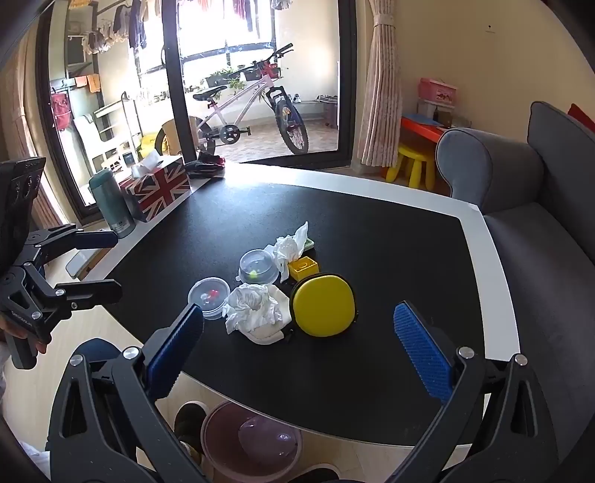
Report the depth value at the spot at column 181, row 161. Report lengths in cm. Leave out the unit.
50.5
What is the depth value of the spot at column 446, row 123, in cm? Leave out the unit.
106.9
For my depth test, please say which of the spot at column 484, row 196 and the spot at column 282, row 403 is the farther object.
spot at column 484, row 196
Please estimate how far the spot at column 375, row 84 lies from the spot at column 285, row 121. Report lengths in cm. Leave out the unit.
76.5
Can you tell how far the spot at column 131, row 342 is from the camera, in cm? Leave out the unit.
67.7
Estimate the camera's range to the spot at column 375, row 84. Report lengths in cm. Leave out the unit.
103.1
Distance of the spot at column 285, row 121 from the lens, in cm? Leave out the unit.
157.6
